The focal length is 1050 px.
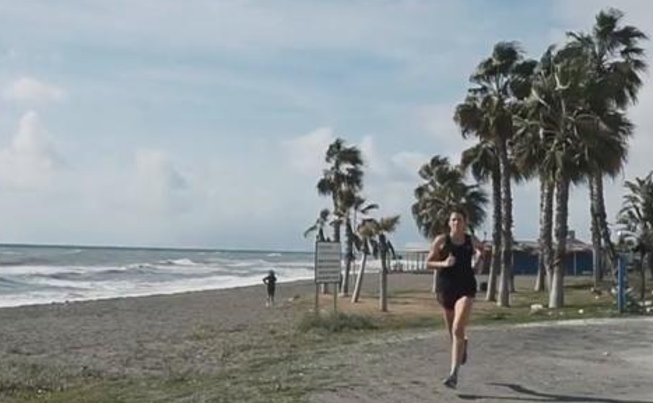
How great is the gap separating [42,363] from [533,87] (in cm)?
1850

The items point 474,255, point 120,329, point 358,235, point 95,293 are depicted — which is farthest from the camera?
point 95,293

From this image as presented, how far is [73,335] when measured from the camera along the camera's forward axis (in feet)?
88.1

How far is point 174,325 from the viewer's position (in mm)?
30312

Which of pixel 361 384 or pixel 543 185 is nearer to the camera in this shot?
pixel 361 384

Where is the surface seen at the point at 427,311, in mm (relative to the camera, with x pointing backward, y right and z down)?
(-33666, 3235, 3527)

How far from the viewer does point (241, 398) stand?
10085mm

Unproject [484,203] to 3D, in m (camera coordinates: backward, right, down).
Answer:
(-42.68, 6.44, 0.09)

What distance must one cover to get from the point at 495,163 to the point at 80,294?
24.2m

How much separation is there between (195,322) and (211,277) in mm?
48797

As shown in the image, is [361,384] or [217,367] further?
[217,367]

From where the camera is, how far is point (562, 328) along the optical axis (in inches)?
783

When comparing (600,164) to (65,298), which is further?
(65,298)

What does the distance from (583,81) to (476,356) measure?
19.1 meters

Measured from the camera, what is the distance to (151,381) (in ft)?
43.9

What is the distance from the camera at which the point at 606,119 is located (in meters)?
31.0

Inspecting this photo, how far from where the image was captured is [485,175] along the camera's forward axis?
39.2 meters

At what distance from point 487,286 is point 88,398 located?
33394mm

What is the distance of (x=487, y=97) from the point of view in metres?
35.6

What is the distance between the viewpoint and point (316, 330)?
70.5 feet

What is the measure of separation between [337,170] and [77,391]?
33367 millimetres

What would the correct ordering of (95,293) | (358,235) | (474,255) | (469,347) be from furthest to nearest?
(95,293) > (358,235) > (469,347) > (474,255)

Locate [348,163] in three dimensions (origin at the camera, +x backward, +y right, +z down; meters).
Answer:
(-45.81, 0.98, -1.68)
